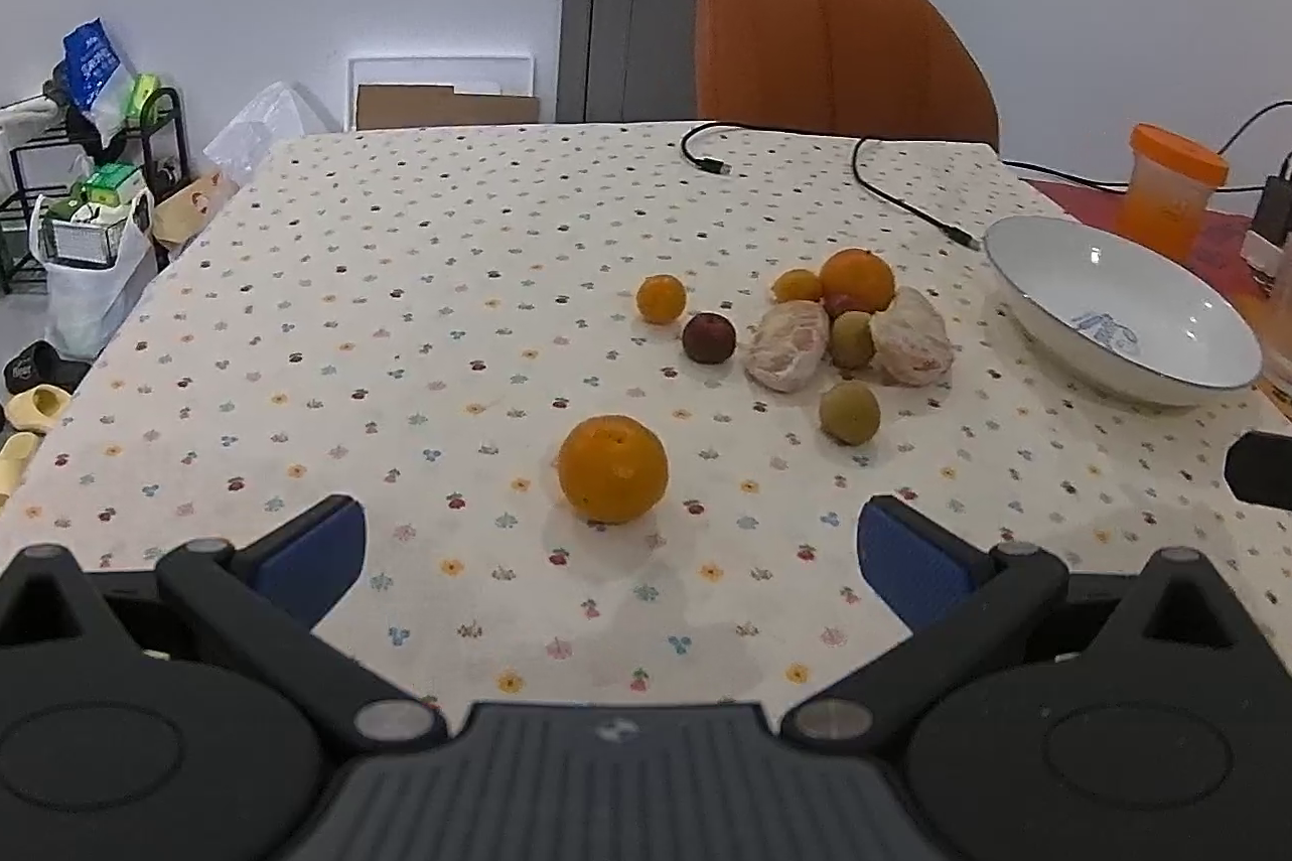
Say how far the larger orange @ 609,462 is from the white bowl @ 1140,326. Report lengths in millimeters. No need to be exact. 395 mm or so.
How broad is the larger orange @ 609,462? Report lengths in millimeters. No need to be exact. That'd be about 38 mm.
When you look at this picture and think about how far things are from the camera, which would you say is nearer, the white bowl @ 1140,326 or the larger orange @ 609,462? The larger orange sits closer.
